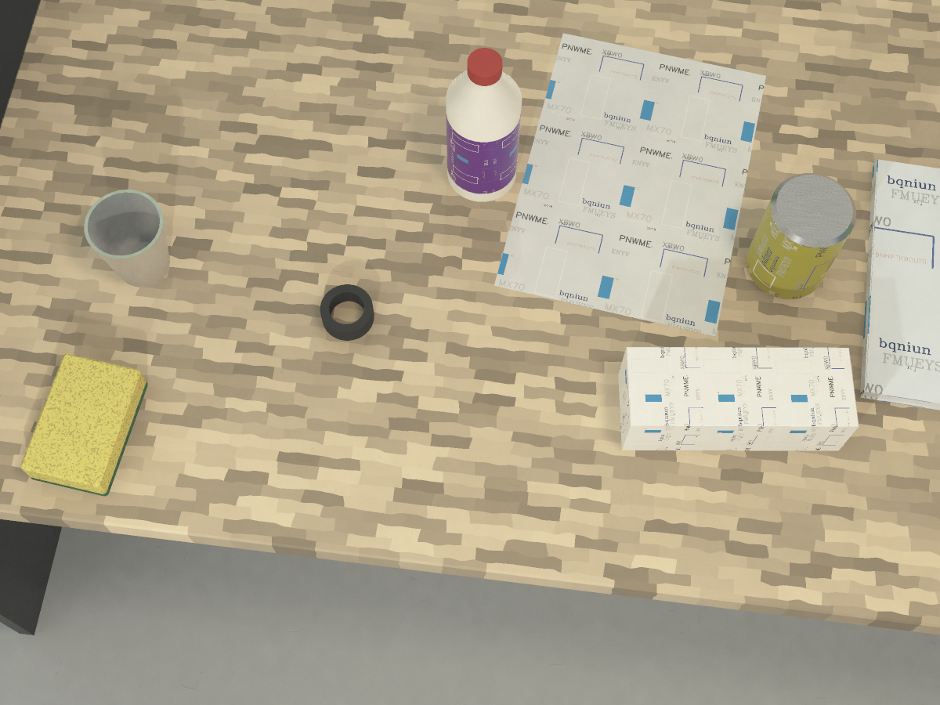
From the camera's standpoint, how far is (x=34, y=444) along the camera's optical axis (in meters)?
1.09

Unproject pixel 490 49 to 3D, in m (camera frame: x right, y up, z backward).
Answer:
(0.018, 0.257, -1.083)

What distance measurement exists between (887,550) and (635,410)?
0.825 ft

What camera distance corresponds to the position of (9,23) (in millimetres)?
1385

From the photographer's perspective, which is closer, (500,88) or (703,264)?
(500,88)

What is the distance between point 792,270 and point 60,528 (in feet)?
3.53

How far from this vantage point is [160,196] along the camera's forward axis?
1.23 metres

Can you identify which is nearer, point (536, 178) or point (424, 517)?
point (424, 517)

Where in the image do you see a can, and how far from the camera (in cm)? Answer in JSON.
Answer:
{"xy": [800, 235], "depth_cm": 109.0}

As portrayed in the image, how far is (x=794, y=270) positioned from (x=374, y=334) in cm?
38.2

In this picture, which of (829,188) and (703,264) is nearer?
(829,188)

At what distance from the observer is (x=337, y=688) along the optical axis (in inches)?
64.91

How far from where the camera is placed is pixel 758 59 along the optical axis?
129.5cm

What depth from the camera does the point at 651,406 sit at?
1.08 meters

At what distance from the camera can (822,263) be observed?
3.684ft

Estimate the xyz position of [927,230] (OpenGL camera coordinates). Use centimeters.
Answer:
(43.1, 11.5, -120.1)

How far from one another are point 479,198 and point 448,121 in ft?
0.35

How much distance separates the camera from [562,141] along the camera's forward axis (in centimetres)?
125.4
